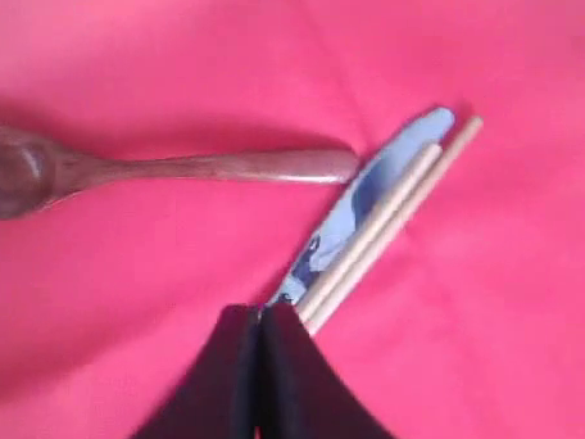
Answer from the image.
please estimate depth for point (309, 280)
0.271 m
Tell me the distance from the viewpoint to point (409, 44).
0.275 m
How far back from the lens is point (457, 137)?
0.273 m
Based on this photo, what's the distance between point (409, 44) and point (82, 36)?
0.145 m
At what distance from the camera does point (171, 345) appear?
0.270 m
Say the depth of point (237, 85).
0.274 m
How far is point (457, 137) located from point (309, 280)?
0.087 m
Tell me how far it is between point (171, 345) and point (237, 85).
0.116 m
